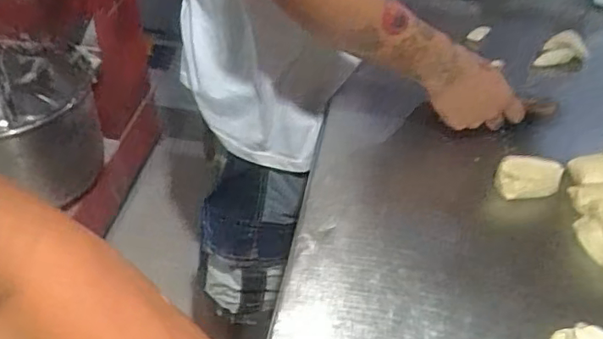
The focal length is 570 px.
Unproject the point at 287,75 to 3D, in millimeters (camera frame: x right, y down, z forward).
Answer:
(-17, -114, 695)

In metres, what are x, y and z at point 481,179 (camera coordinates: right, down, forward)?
(0.210, 0.011, 0.665)

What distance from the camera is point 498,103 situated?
0.673 meters

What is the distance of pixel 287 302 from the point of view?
0.520m

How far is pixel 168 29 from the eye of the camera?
84.91 inches

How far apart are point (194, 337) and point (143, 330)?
0.028 meters

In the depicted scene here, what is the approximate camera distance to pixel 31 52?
1170mm

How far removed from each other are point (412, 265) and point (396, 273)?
1.9 cm

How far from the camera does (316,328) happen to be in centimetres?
50.2

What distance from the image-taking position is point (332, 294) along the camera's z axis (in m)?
0.529

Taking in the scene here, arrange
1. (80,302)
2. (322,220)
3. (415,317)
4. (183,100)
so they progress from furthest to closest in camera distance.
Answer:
1. (183,100)
2. (322,220)
3. (415,317)
4. (80,302)

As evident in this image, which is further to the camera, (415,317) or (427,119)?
(427,119)

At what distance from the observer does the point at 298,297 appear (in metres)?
0.524

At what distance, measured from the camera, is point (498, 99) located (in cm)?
67.3

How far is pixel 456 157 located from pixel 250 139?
0.280 m

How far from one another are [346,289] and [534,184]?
25.3cm

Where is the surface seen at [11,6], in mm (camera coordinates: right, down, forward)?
(-575, -323, 1133)

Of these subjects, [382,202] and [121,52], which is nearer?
[382,202]

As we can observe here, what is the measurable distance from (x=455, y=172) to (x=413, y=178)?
2.12 inches

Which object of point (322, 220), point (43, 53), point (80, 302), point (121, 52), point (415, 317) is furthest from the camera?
point (121, 52)

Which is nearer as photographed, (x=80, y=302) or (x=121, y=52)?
(x=80, y=302)

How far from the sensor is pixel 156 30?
7.138ft

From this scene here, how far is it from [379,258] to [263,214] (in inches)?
13.02
